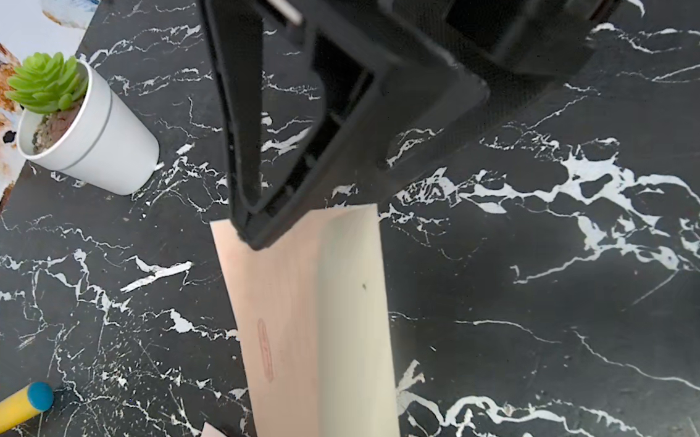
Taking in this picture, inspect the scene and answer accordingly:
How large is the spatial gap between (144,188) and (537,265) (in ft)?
1.133

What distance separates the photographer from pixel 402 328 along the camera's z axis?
0.254 meters

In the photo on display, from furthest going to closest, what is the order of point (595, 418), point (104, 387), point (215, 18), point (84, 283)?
point (84, 283) > point (104, 387) > point (595, 418) > point (215, 18)

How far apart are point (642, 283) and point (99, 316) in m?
0.401

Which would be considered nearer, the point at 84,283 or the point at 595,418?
the point at 595,418

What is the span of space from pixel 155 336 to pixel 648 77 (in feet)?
1.230

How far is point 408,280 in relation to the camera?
0.264m

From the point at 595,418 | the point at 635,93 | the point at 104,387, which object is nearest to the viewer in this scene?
the point at 595,418

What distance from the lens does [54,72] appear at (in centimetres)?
33.0

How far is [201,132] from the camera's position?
393mm

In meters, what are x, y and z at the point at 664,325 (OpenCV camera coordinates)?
(0.153, 0.050, 0.209)

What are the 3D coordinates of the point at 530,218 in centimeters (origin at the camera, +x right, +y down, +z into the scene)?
(10.6, 0.1, 25.3)

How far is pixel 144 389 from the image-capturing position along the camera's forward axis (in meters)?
0.304

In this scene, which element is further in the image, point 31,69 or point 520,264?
point 31,69

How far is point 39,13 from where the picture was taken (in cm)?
54.7

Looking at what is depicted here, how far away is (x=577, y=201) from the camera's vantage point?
247 mm

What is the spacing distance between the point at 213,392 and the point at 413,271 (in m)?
0.163

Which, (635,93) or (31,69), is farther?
(31,69)

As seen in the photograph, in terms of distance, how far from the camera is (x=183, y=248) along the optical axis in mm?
346

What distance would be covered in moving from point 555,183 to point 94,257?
1.294 feet

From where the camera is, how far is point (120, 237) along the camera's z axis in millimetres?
382

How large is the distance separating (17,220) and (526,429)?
1.809 feet

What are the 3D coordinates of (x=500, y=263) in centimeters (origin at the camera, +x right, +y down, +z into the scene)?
(8.8, 2.6, 24.8)
